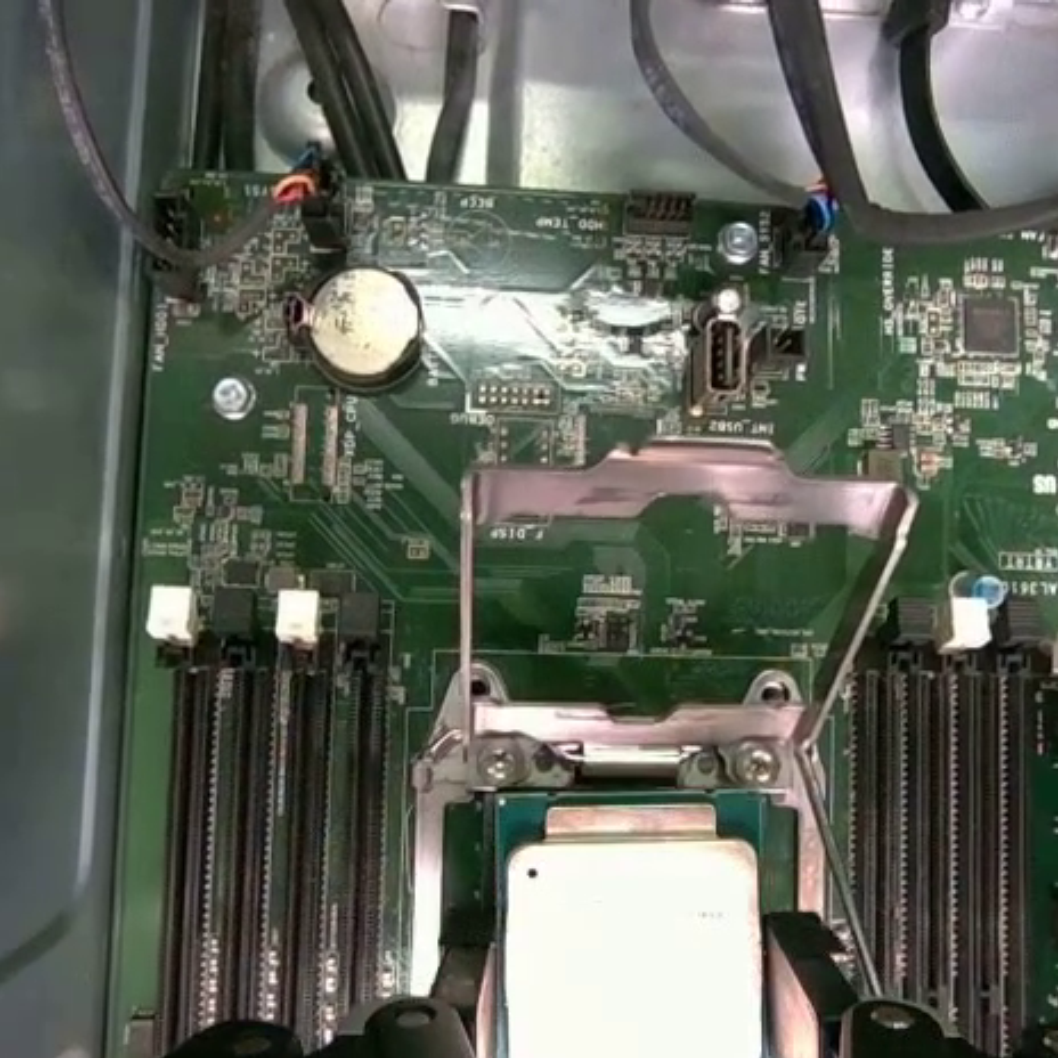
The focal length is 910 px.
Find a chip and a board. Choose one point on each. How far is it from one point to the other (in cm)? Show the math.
Chip: at (988, 318), depth ≈ 18.0 cm
Board: at (942, 370), depth ≈ 17.9 cm
Difference across the image ≈ 1.5 cm
Depth difference = 18.0 − 17.9 = 0.1 cm
Distance = √(difference across the image² + depth difference²) = √(1.5² + 0.1²) = 1.5 cm
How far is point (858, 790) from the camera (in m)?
0.17
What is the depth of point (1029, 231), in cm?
18.3
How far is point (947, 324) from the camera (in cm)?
18.0
